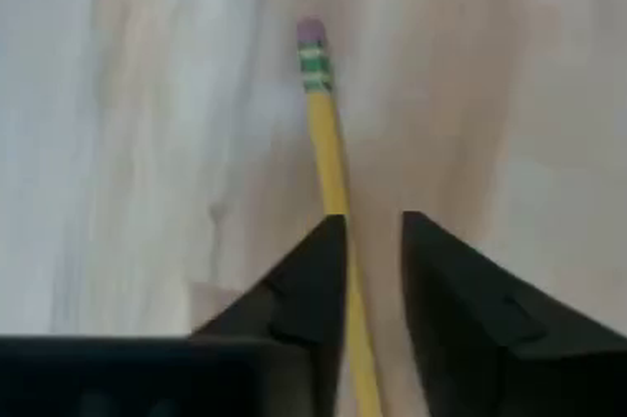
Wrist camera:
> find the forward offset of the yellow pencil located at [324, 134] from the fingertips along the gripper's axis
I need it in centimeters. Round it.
5
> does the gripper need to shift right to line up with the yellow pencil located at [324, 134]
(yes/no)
no
